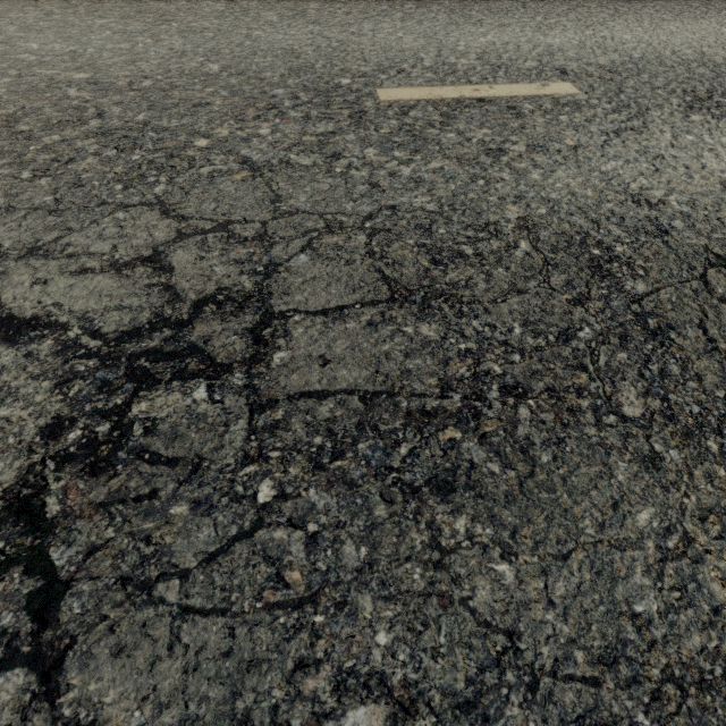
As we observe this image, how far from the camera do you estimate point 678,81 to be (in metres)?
2.86

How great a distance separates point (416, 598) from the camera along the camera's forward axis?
106 centimetres

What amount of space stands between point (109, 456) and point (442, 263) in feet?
5.04

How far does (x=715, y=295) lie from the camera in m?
1.70

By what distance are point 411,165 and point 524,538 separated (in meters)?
1.96

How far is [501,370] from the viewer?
57.0 inches

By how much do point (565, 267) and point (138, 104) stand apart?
273cm

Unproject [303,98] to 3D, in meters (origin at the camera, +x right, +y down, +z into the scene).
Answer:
(-0.40, -1.78, 2.45)

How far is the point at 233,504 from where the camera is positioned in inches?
45.6

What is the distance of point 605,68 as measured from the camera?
9.62 ft

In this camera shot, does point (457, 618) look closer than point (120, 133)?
Yes

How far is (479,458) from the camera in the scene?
1.27 m

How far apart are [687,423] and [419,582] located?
3.88 feet

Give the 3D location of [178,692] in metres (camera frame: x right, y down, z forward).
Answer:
(-0.48, 0.85, 0.94)

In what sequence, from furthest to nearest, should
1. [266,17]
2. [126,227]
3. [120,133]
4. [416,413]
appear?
[266,17]
[120,133]
[126,227]
[416,413]

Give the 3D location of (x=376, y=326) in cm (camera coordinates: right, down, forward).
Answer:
(5, -15, 152)

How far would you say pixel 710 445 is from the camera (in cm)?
134

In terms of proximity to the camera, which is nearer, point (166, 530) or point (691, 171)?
point (166, 530)

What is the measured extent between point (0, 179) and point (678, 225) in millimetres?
3560

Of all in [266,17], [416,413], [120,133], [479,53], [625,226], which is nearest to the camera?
[416,413]

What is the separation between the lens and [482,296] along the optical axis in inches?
64.1

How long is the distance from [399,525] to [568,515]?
0.56m

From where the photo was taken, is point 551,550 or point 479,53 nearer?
point 551,550
